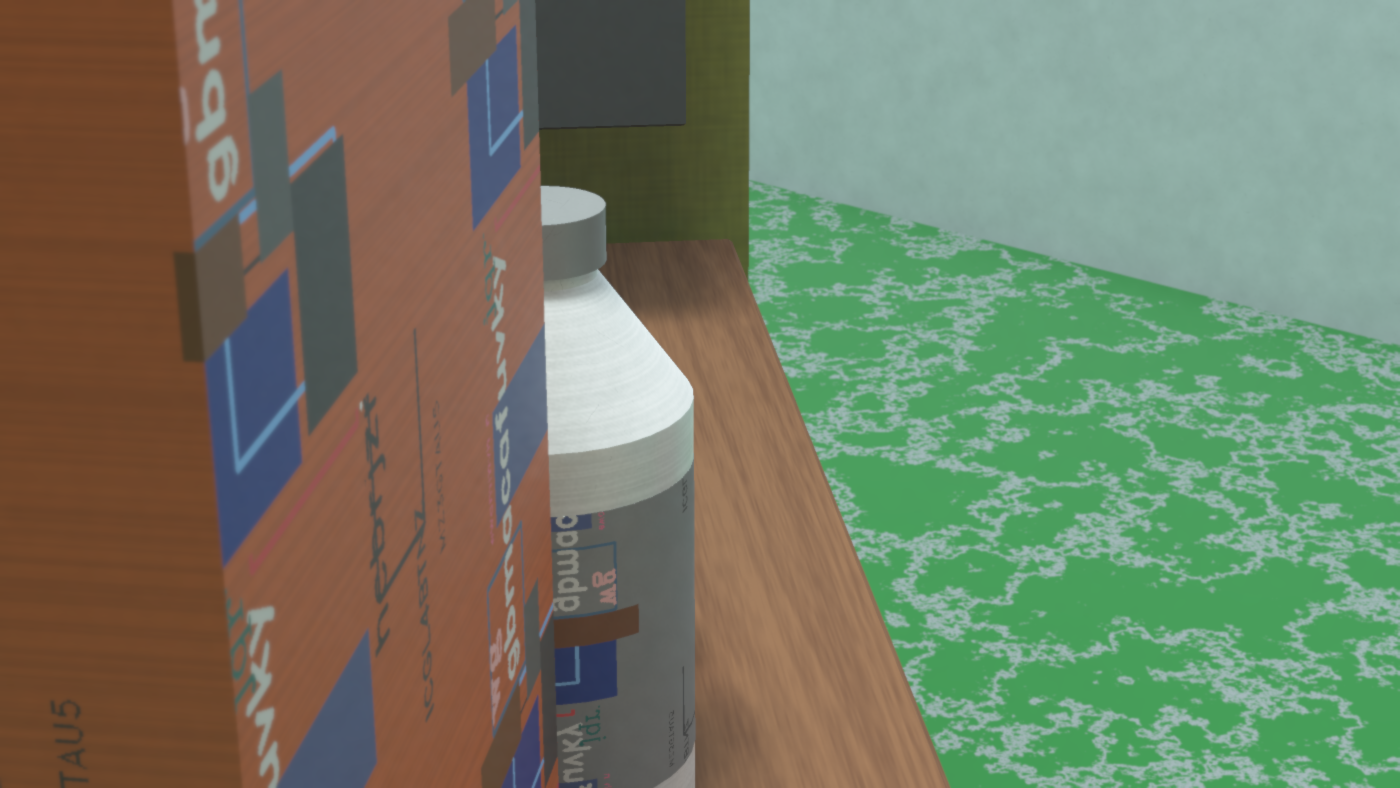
In terms of distance to the camera, between the spot at (x=1075, y=73) and the spot at (x=38, y=711) the larger belongs to the spot at (x=1075, y=73).
Going straight from the spot at (x=329, y=726) to the spot at (x=614, y=608) covers 19.7 cm.
Looking through the camera, the spot at (x=329, y=726) is about 33.5 cm away.
